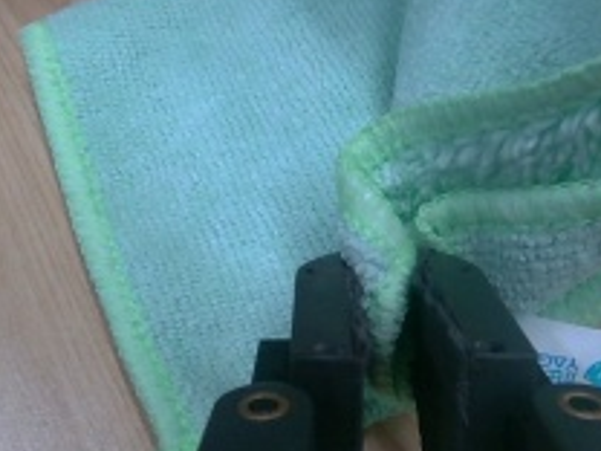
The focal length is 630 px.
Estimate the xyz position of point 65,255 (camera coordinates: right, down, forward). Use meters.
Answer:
(-0.052, 0.007, 0.141)

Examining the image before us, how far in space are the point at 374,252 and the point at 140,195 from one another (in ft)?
0.239

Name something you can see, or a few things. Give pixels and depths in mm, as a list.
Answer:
- white label (582, 357): 94 mm

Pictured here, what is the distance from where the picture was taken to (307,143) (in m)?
0.147

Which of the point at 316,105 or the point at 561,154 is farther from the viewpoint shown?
the point at 316,105

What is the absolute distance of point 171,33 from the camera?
170 mm

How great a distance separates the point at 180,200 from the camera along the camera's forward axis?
14.5 cm

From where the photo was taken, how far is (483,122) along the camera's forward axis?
0.312ft

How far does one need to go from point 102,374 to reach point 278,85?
7.9cm

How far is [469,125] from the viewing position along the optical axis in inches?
3.77

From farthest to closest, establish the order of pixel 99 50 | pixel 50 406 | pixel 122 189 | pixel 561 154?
pixel 99 50
pixel 122 189
pixel 50 406
pixel 561 154

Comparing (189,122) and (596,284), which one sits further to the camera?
(189,122)

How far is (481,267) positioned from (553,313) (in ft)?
0.056

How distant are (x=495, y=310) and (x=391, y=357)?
19 mm

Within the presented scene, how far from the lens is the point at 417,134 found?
98mm

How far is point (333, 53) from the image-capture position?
0.159 meters

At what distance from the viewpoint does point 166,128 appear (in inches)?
6.10

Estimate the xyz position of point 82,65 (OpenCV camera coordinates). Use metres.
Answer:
(-0.056, -0.041, 0.168)
